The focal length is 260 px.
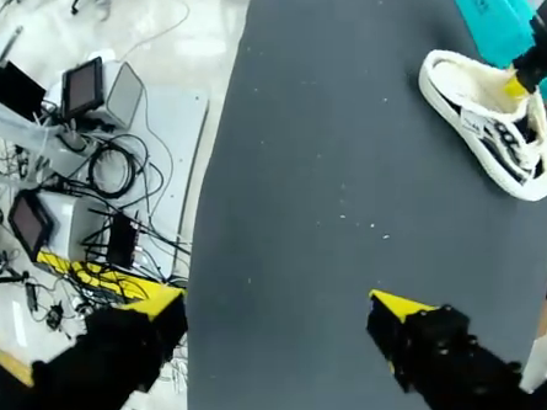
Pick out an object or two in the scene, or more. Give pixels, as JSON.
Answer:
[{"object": "shoe", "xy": [483, 121]}]

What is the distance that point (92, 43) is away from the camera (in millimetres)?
1097

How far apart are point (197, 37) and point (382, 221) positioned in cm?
131.0

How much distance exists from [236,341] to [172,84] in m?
1.140

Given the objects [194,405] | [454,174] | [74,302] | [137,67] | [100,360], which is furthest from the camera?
[137,67]

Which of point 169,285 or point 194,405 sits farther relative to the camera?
point 169,285

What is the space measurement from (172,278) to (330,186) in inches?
33.38

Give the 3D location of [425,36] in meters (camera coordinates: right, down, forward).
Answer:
(0.282, -0.307, 0.339)

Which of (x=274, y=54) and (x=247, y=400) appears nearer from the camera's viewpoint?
(x=247, y=400)

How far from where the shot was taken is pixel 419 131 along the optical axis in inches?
12.20

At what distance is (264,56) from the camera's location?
0.311 meters

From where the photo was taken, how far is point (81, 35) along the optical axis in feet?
3.624

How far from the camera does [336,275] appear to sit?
0.281 metres

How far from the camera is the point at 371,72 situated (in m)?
0.317

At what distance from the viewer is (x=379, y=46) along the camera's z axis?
32.5cm

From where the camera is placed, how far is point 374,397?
264 mm

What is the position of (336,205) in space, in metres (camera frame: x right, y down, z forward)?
(0.072, 0.000, 0.291)

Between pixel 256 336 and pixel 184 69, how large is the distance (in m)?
1.192
